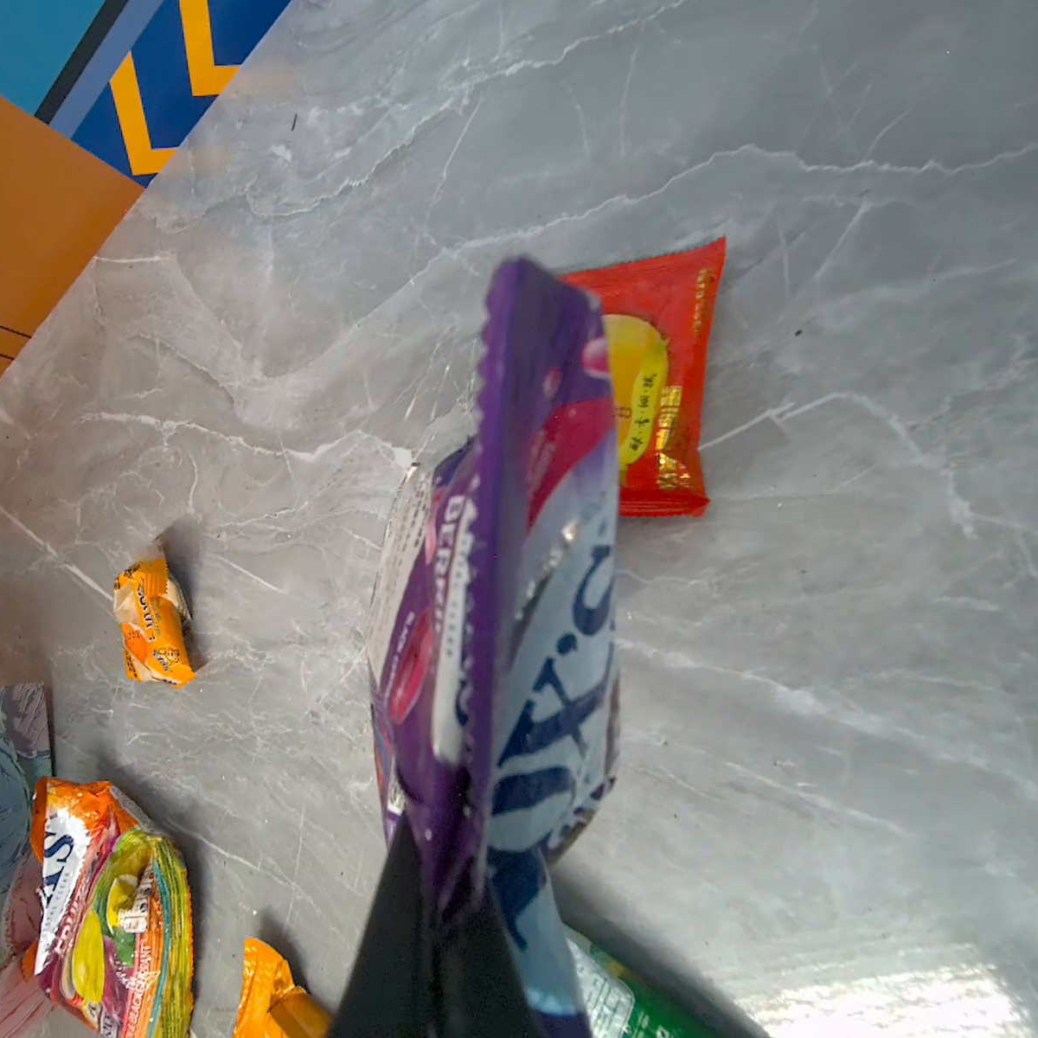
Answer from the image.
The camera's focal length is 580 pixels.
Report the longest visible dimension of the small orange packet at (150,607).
about 7.4 cm
